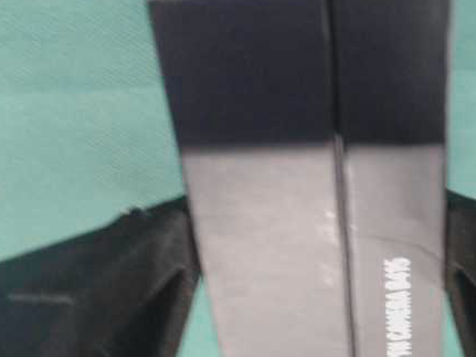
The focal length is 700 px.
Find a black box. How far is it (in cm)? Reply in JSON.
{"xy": [303, 27], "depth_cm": 10.7}
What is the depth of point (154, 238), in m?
0.126
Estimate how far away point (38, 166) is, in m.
0.222
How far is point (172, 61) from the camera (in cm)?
10.9
